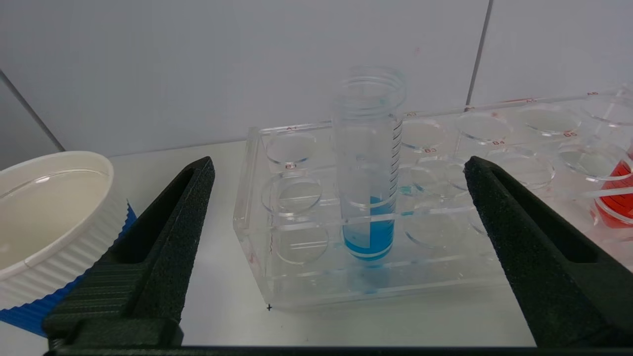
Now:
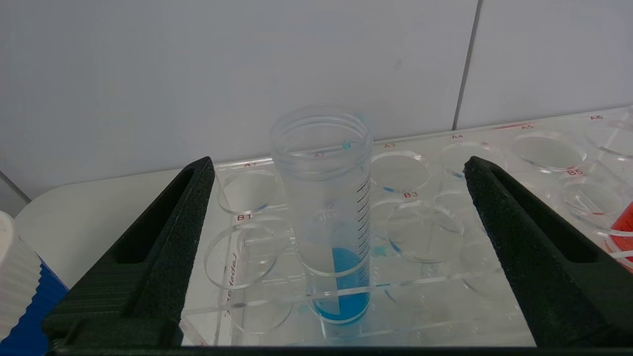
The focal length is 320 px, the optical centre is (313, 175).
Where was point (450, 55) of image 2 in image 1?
[466, 34]
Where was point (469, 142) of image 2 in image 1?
[480, 113]
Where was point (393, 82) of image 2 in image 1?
[415, 58]
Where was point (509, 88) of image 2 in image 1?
[516, 65]
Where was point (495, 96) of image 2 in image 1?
[503, 72]
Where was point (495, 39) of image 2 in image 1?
[505, 20]
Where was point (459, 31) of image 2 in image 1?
[474, 13]
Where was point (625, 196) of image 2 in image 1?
[613, 154]
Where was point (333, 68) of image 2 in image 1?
[365, 44]
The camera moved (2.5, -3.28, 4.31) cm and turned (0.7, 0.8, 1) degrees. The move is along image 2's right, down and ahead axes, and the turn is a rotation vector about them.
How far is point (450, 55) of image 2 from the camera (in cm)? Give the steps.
Same point in image 1: (466, 34)
Lens distortion: small
Without the rotation = (466, 34) rotated by (-0.7, -0.8, -1) degrees = (457, 37)
Parallax in y = 37 − 55 = -18 px
Pixels from centre = 37 − 175 = -138 px
Depth = (focal length × move down − pixels from centre × move ahead) / parallax = (320 × (-3.28) − (-138) × 4.31) / (-18) = (-1049.6 − (-594.78)) / (-18) = -454.82 / (-18) = 25.3 cm
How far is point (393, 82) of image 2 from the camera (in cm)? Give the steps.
Same point in image 1: (415, 58)
Lens distortion: small
Without the rotation = (415, 58) rotated by (-0.7, -0.8, -1) degrees = (408, 61)
Parallax in y = 61 − 82 = -21 px
Pixels from centre = 61 − 175 = -114 px
Depth = (focal length × move down − pixels from centre × move ahead) / parallax = (320 × (-3.28) − (-114) × 4.31) / (-21) = (-1049.6 − (-491.34)) / (-21) = -558.26 / (-21) = 26.6 cm
